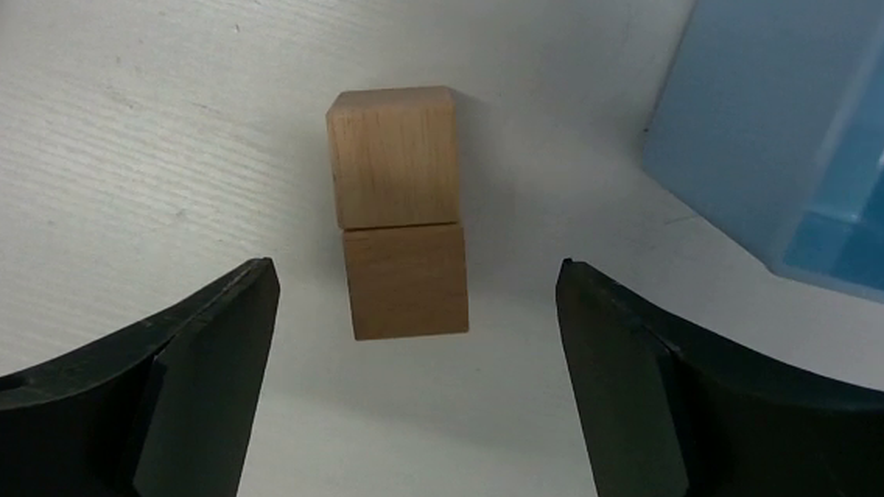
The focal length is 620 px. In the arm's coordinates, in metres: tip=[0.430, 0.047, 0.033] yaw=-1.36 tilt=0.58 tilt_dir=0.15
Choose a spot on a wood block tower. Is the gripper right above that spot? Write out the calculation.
Wood block tower: pixel (396, 206)
Going straight down, the gripper lands at: (413, 272)
Error right in the image ~ -0.003 m
Error up in the image ~ 0.017 m
Image right, in the arm's axes = (cos(yaw), sin(yaw)) = (cos(-1.36), sin(-1.36)) = (0.209, -0.978)
Image up, in the arm's axes = (-sin(yaw), cos(yaw)) = (0.978, 0.209)
Move = error right * image right + error up * image up = -0.003 * (0.209, -0.978) + 0.017 * (0.978, 0.209) = (0.016, 0.006) m
Goal = tip + move = (0.430, 0.047) + (0.016, 0.006) = (0.446, 0.053) m
Length of the move = sqrt(0.016**2 + 0.006**2) = 0.017 m
Lined up (within 0.02 m)? 0.017 < 0.02, so yes
